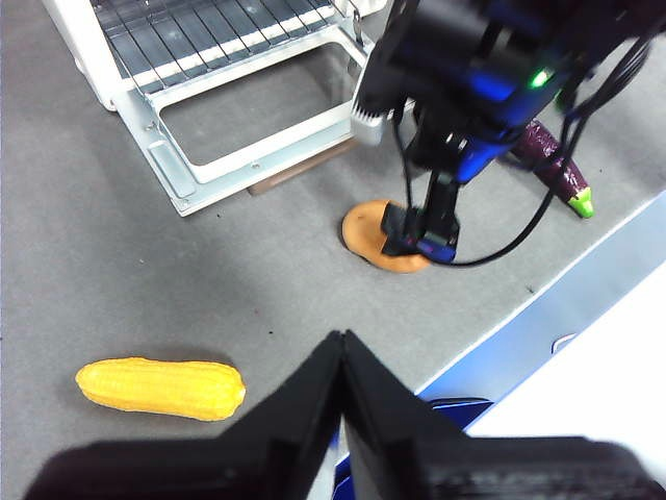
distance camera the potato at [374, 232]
About 46.6 centimetres

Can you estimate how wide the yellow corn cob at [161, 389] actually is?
About 4.2 centimetres

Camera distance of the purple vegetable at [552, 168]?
About 53.6 centimetres

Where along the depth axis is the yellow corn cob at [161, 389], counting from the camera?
About 37.8 centimetres

